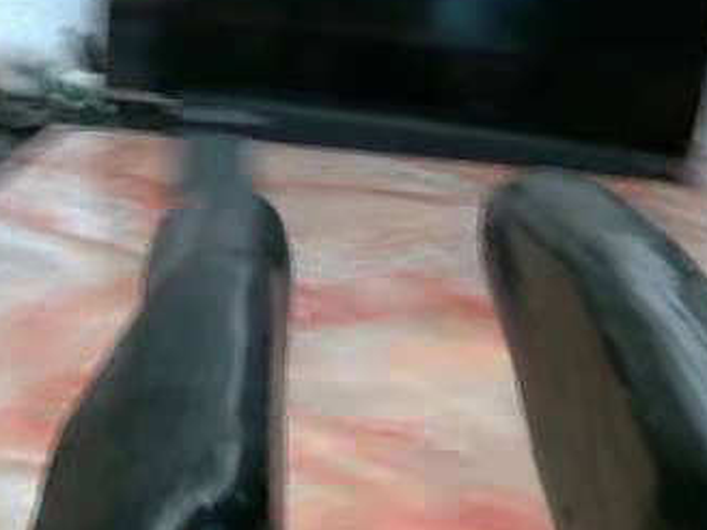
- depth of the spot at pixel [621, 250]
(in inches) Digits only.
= 3.0
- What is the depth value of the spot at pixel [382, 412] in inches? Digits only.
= 17.4
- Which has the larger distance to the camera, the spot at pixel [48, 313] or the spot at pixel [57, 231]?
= spot at pixel [57, 231]
